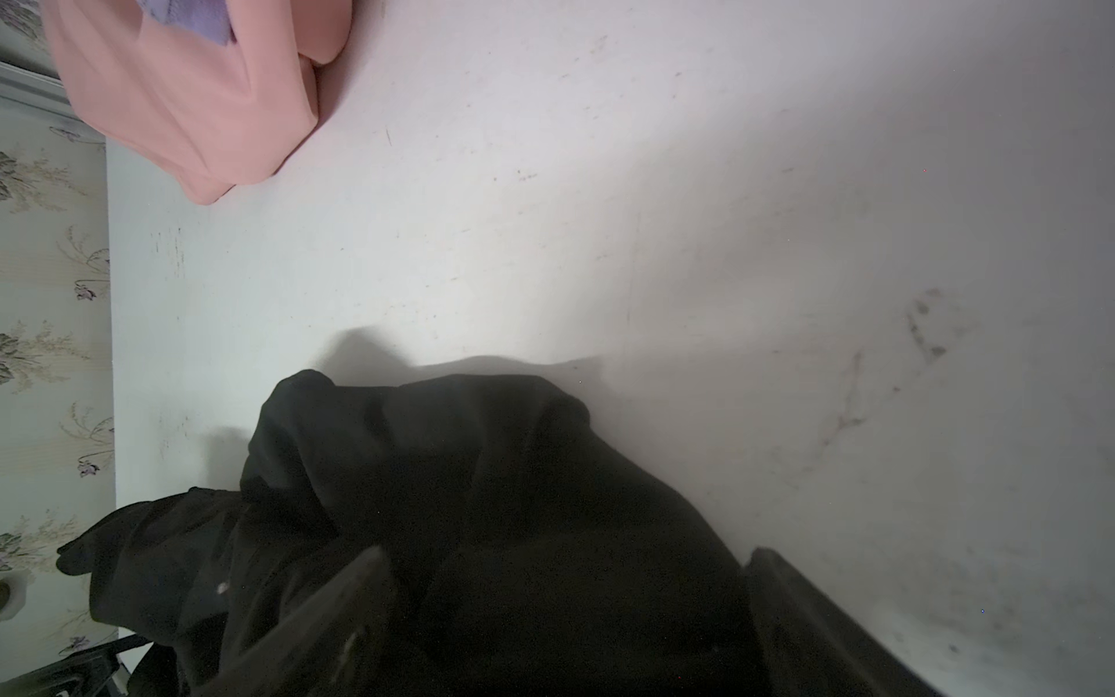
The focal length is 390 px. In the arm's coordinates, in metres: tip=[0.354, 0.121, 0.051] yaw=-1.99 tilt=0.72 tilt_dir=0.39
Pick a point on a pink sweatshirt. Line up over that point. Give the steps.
Pink sweatshirt: pixel (181, 102)
Spot straight below the gripper: (631, 505)
Gap right in the picture ≈ -0.231 m
Gap up in the picture ≈ 0.173 m
Picture right, in the arm's axes = (cos(yaw), sin(yaw)) = (cos(-1.99), sin(-1.99)) = (-0.407, -0.913)
Picture up, in the arm's axes = (-sin(yaw), cos(yaw)) = (0.913, -0.407)
Move = gap right · picture right + gap up · picture up = -0.231 · (-0.407, -0.913) + 0.173 · (0.913, -0.407) = (0.252, 0.140) m
Target = tip + move = (0.354, 0.121) + (0.252, 0.140) = (0.606, 0.261) m
Length of the move = √(0.252² + 0.140²) = 0.288 m
Lined up before moving (within 0.02 m)? 0.288 ≥ 0.02, so no
